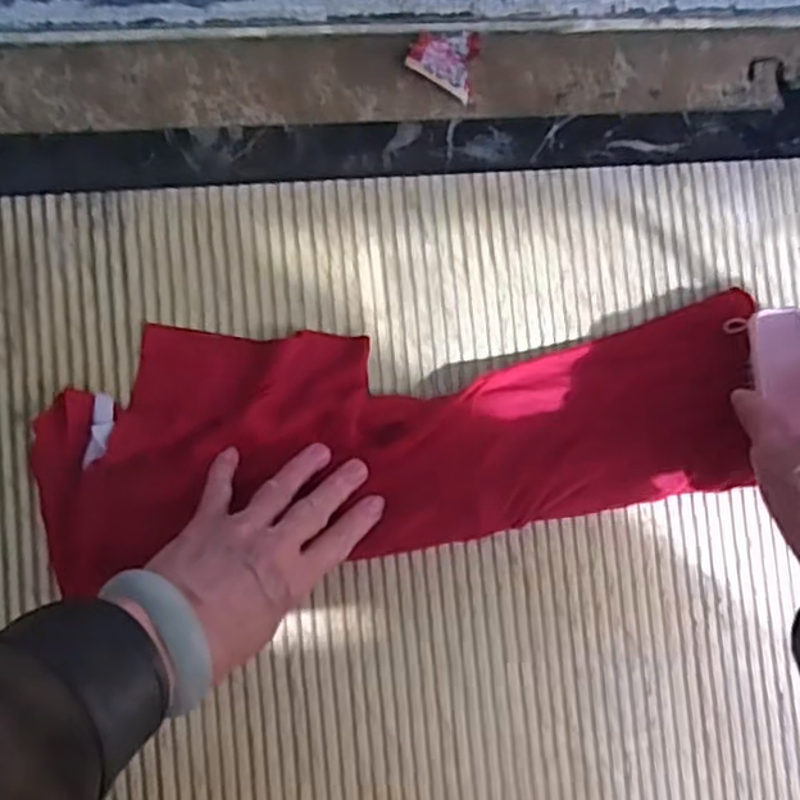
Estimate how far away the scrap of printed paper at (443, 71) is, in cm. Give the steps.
Opposite edges: (404, 57), (475, 57)
Actual size ≈ 4.7 cm
Size in pixels = 475 - 404 = 71 px
Focal length ≈ 790 px
Distance from the camera = focal length * actual size / size in pixels = 790 * 4.7 / 71 = 52.3 cm
